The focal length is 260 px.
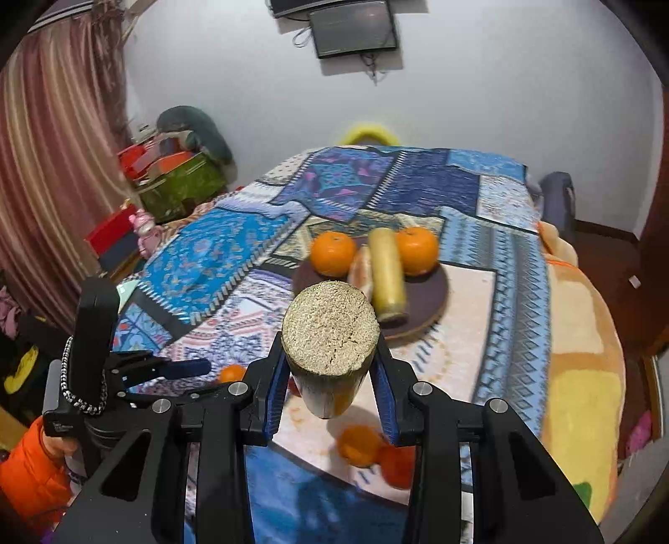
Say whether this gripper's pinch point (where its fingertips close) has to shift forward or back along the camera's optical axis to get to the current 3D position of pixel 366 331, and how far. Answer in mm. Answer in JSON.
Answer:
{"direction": "back", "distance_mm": 36}

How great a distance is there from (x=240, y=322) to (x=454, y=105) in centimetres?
133.0

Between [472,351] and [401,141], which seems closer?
[472,351]

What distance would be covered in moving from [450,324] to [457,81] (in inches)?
49.53

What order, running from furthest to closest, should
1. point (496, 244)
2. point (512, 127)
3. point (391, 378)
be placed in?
point (512, 127) > point (496, 244) > point (391, 378)

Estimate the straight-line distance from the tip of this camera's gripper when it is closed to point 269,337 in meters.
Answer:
0.18

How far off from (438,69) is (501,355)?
4.235ft

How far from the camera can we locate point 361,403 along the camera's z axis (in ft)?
0.72

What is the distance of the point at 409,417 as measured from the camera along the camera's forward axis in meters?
0.07

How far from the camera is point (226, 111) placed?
1286mm

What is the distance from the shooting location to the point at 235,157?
1.51m

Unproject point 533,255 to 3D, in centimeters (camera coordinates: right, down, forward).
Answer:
(31.4, -3.4, 29.8)

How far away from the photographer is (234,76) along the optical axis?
1108mm

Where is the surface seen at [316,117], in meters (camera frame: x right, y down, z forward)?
(-0.055, -0.870, 1.216)

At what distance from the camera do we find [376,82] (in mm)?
997

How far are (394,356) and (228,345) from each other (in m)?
0.19

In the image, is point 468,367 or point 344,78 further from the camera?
point 344,78

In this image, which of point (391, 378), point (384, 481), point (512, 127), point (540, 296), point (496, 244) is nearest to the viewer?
point (391, 378)

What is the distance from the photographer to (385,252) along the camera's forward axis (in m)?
0.29

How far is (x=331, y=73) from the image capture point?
3.329 ft

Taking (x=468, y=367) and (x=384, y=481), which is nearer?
(x=384, y=481)

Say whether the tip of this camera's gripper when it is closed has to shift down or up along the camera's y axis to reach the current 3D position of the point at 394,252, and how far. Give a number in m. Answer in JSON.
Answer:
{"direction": "up", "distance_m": 0.065}

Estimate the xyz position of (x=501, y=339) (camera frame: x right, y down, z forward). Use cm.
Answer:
(19.2, 6.8, 23.1)

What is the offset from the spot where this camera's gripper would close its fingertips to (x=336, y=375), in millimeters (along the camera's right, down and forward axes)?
(2, -3, -45)

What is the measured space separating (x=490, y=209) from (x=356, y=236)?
263 mm

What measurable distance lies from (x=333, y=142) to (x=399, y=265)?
4.138 ft

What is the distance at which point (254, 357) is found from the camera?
0.28m
